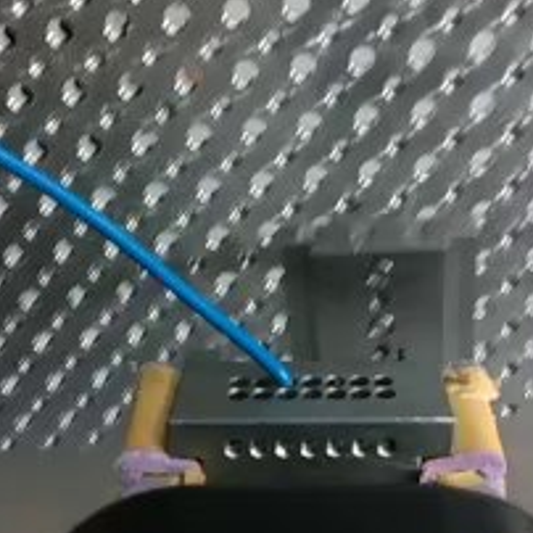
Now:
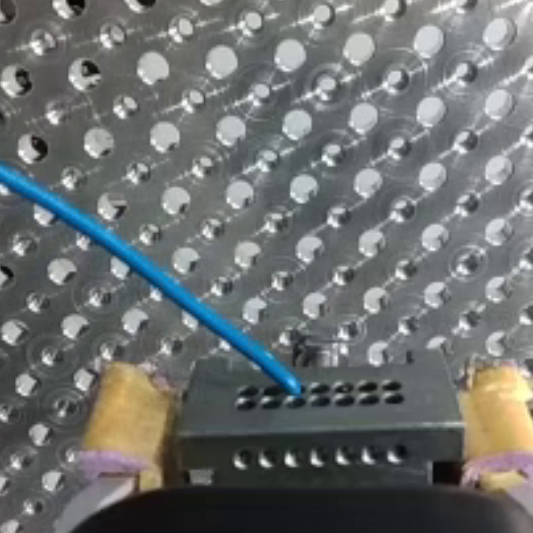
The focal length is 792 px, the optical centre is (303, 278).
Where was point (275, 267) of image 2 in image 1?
[333, 139]
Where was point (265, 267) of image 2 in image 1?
[323, 139]
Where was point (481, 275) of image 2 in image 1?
[523, 145]
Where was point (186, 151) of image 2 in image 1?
[251, 30]
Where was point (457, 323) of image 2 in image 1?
[500, 190]
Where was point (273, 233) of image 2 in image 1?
[330, 106]
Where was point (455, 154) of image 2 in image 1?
[500, 28]
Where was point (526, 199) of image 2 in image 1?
out of view
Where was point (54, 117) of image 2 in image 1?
out of view
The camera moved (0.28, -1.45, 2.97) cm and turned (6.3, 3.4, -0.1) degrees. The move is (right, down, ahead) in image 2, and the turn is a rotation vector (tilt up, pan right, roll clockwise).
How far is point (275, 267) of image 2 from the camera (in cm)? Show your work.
In image 1: (333, 139)
Lens distortion: small
Corrected for the turn = (333, 139) rotated by (-6.3, -3.4, 0.1) degrees = (286, 227)
Shift in y = 227 - 267 = -40 px
Pixels from centre = 227 - 278 = -51 px
Depth = (focal length * move down - pixels from centre * move ahead) / shift = (792 * (-1.45) - (-51) * 2.97) / (-40) = (-1148.4 - (-151.47)) / (-40) = -996.93 / (-40) = 24.9 cm
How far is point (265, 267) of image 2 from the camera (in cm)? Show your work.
In image 1: (323, 139)
Lens distortion: small
Corrected for the turn = (323, 139) rotated by (-6.3, -3.4, 0.1) degrees = (276, 227)
Shift in y = 227 - 267 = -40 px
Pixels from centre = 227 - 278 = -51 px
Depth = (focal length * move down - pixels from centre * move ahead) / shift = (792 * (-1.45) - (-51) * 2.97) / (-40) = (-1148.4 - (-151.47)) / (-40) = -996.93 / (-40) = 24.9 cm
